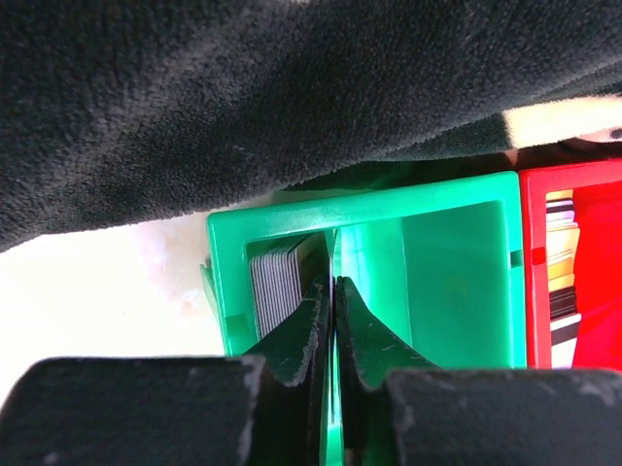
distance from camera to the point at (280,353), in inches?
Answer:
3.2 in or so.
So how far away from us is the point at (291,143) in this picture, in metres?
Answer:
About 0.092 m.
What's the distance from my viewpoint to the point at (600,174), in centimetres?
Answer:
The camera is 17.2 cm from the point at (600,174).
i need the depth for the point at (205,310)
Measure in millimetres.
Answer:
Depth: 206 mm.
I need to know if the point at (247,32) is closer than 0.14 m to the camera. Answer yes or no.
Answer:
yes
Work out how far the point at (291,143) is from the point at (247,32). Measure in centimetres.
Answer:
I'd say 2.9 cm.
